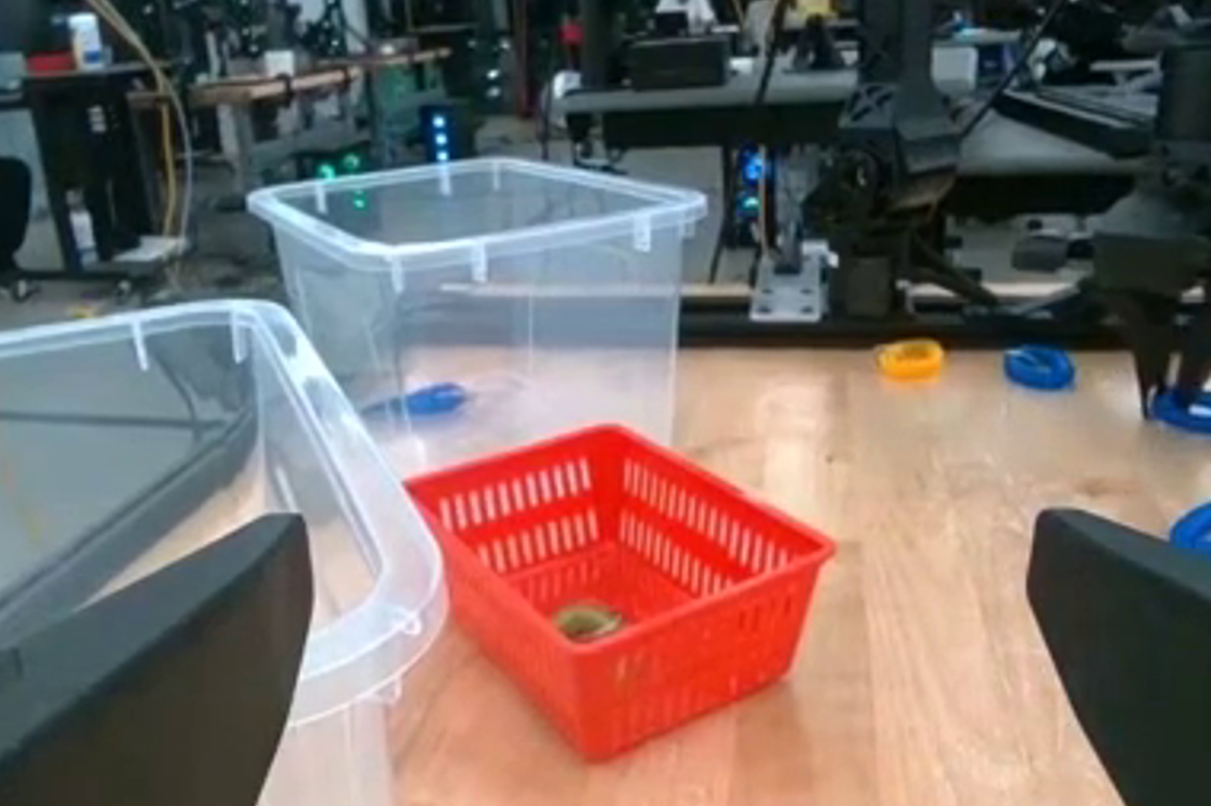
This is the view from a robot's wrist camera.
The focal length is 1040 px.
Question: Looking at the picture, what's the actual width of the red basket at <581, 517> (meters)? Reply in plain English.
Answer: 0.124 m

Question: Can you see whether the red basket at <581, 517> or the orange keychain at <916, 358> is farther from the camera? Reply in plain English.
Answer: The orange keychain is the farther one.

